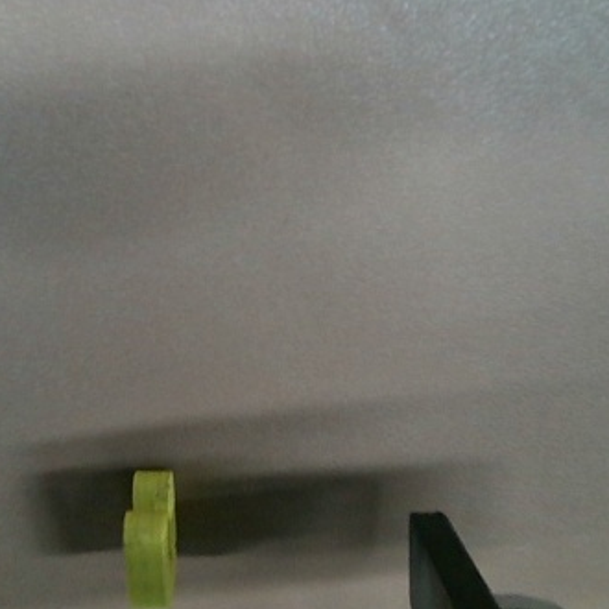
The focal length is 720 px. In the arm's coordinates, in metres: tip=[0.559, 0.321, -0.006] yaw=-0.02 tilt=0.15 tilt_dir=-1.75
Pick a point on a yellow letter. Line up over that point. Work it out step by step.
Yellow letter: at (150, 536)
Spot straight below the gripper: (200, 524)
Error right in the picture ≈ -0.008 m
Error up in the picture ≈ 0.013 m
Picture right, in the arm's axes = (cos(yaw), sin(yaw)) = (cos(-0.02), sin(-0.02)) = (1.000, -0.020)
Picture up, in the arm's axes = (-sin(yaw), cos(yaw)) = (0.020, 1.000)
Move = error right × picture right + error up × picture up = -0.008 × (1.000, -0.020) + 0.013 × (0.020, 1.000) = (-0.008, 0.013) m
New position = tip + move = (0.559, 0.321) + (-0.008, 0.013) = (0.551, 0.334) m
Length of the move = √((-0.008)² + 0.013²) = 0.015 m
Lined up already (within 0.02 m)? 0.015 < 0.02, so yes
